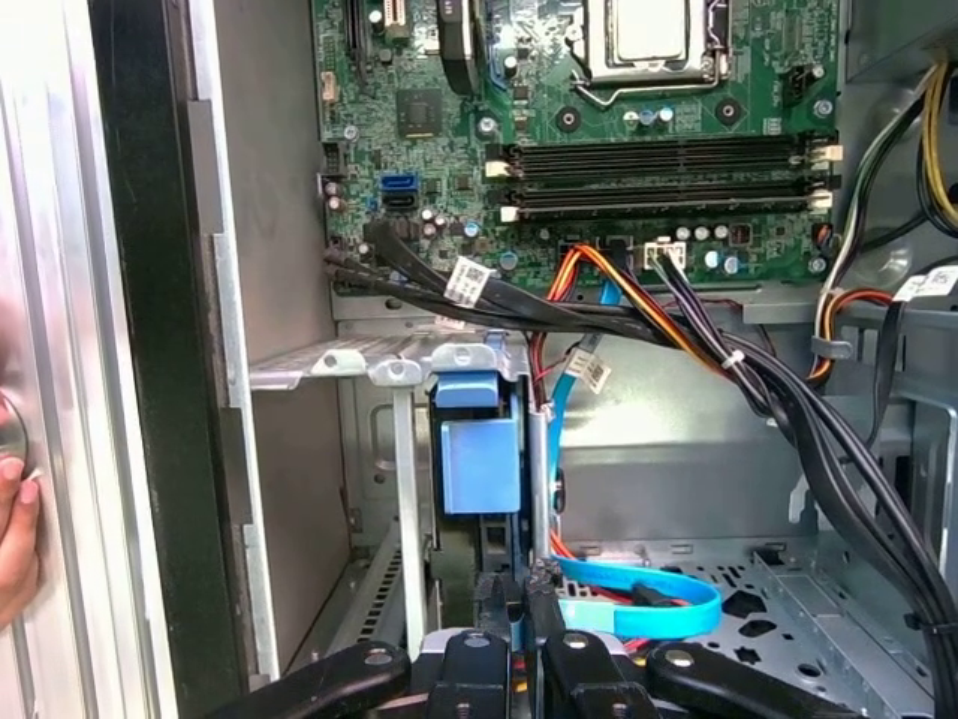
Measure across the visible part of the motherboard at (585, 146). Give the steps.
Actual size ≈ 23.7 cm
Endpoints: (322, 146), (838, 146)
Size in pixels = 838 − 322 = 516 px
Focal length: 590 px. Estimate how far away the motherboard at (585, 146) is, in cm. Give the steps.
Depth = focal length × actual size / size in pixels = 590 × 23.7 / 516 = 27.1 cm
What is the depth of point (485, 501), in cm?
16.6
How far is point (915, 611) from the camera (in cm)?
19.5
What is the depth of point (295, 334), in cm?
24.9
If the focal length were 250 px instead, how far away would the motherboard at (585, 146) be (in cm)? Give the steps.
Depth = focal length × actual size / size in pixels = 250 × 23.7 / 516 = 11.5 cm
